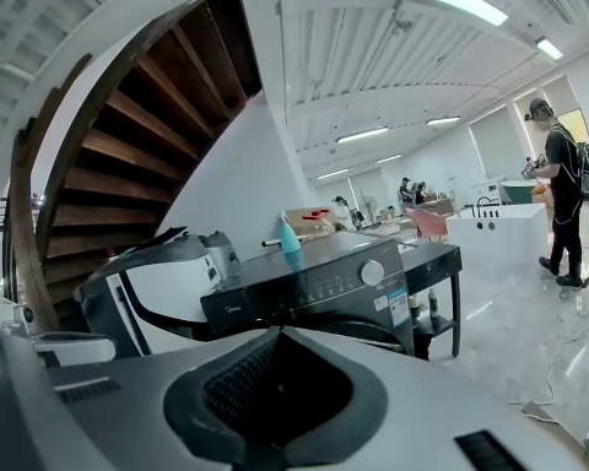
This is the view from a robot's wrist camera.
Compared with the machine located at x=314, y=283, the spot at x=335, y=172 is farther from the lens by 4.72 m.
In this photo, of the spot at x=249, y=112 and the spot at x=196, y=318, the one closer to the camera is the spot at x=196, y=318.
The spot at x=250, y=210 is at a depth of 1.87 m.
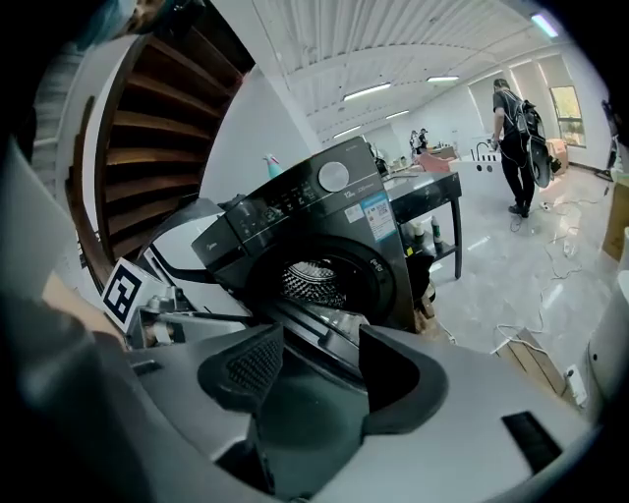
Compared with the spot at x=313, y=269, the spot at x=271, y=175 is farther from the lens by 0.13 m.
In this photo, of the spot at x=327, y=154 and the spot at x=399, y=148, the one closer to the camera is the spot at x=327, y=154.
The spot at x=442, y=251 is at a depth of 0.86 m.
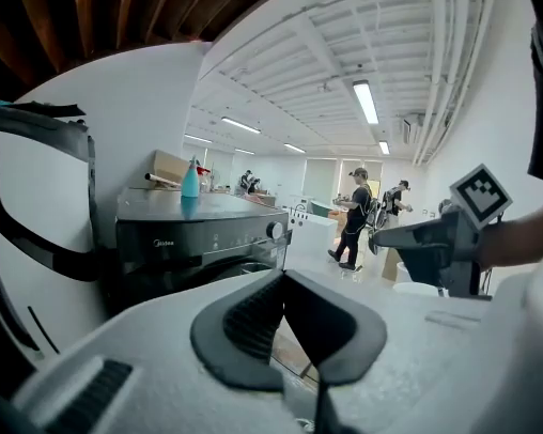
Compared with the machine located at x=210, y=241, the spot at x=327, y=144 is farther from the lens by 4.38 m.
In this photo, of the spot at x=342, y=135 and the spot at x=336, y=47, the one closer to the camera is the spot at x=336, y=47.
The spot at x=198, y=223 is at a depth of 0.40 m.
